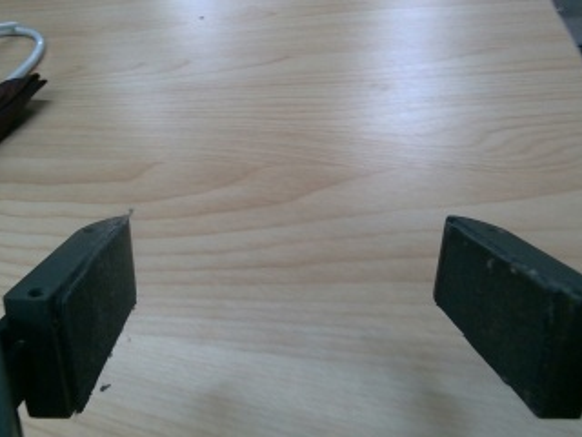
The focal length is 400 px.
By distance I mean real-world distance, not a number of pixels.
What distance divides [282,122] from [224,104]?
0.04 metres

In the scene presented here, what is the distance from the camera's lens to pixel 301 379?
118 mm

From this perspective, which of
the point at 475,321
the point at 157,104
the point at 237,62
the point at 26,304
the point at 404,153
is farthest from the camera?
the point at 237,62

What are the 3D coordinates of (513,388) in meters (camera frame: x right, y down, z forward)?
(0.041, 0.032, 0.077)

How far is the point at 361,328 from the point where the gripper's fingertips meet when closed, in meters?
0.04

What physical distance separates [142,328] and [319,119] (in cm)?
12.7

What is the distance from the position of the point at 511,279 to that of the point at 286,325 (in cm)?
7.2

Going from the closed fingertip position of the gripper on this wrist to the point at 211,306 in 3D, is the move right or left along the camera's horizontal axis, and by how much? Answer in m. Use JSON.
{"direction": "left", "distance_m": 0.026}

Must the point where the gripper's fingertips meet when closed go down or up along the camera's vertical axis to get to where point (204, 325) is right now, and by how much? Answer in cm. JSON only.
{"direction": "down", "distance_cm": 2.8}

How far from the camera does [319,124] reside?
19.4cm

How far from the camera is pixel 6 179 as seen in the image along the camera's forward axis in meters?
0.19

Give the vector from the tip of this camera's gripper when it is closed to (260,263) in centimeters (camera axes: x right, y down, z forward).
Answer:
(-0.9, 0.8, 3.3)

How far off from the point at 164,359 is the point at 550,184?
0.15m

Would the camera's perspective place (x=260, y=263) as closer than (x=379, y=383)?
No

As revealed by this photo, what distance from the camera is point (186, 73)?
24.1 centimetres

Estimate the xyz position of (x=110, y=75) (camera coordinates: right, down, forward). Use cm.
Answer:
(-12.1, -9.5, 25.2)

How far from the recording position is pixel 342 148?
182mm

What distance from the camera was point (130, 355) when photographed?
0.415 ft

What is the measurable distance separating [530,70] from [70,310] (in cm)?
22.6

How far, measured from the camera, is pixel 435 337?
12.3 cm

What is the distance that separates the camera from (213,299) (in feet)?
0.45

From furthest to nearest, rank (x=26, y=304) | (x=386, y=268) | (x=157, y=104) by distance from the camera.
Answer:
1. (x=157, y=104)
2. (x=386, y=268)
3. (x=26, y=304)

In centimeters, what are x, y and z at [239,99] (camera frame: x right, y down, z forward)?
(-2.9, -6.6, 21.6)

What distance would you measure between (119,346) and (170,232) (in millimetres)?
49

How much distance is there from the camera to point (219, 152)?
0.620ft

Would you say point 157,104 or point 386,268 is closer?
point 386,268

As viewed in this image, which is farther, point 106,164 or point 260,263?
point 106,164
